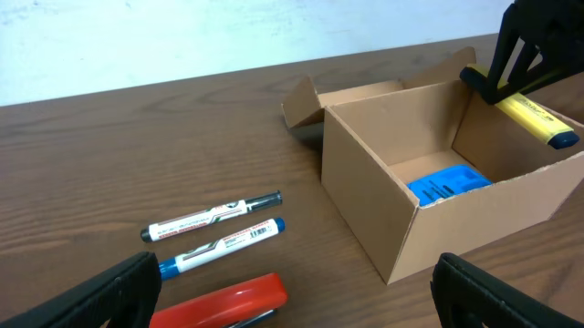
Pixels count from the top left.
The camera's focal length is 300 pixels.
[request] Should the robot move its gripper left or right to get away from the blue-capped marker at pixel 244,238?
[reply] right
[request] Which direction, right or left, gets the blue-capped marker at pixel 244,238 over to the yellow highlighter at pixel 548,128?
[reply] right
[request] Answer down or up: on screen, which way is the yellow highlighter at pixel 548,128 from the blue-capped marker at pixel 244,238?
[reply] up
